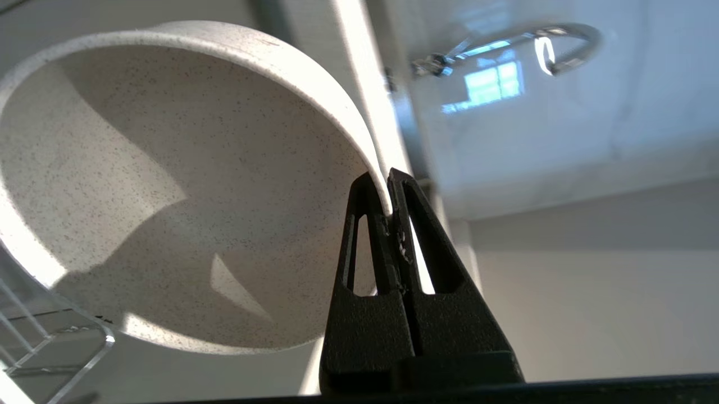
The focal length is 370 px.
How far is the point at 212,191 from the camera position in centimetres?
17.8

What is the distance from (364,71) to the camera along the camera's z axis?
0.29m

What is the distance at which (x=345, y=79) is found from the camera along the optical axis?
0.27 metres

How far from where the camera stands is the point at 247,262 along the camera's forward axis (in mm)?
185

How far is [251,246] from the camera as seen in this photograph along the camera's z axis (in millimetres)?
187

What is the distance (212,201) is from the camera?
7.09 inches

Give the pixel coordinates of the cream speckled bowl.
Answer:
(169,185)

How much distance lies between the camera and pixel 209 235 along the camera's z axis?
0.18 metres
